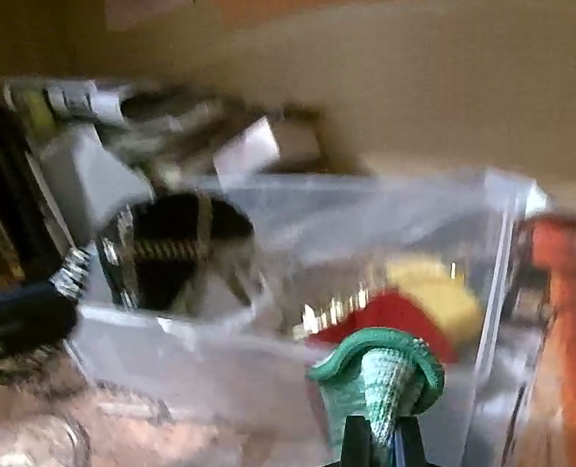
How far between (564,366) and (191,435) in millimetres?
218

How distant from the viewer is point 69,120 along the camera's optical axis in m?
0.419

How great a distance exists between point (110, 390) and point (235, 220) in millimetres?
144

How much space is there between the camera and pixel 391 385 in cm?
11.7

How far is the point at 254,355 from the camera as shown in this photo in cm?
18.7

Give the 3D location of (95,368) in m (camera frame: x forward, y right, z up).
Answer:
(0.281, -0.133, -0.083)

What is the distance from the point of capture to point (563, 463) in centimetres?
16.5

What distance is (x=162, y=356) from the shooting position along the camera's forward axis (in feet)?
0.742

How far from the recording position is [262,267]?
293 mm

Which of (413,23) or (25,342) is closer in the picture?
(25,342)

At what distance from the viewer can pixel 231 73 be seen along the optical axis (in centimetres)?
45.8

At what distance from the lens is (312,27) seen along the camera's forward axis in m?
0.388

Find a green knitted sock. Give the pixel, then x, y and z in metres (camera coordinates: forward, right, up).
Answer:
[381, 379], at (0.120, 0.025, -0.040)

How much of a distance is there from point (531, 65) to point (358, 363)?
293 mm

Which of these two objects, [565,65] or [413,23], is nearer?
[565,65]

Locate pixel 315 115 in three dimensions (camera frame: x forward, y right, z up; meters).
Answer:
(0.431, 0.023, 0.114)

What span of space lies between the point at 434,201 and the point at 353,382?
238 mm

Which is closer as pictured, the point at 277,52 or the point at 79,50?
the point at 277,52
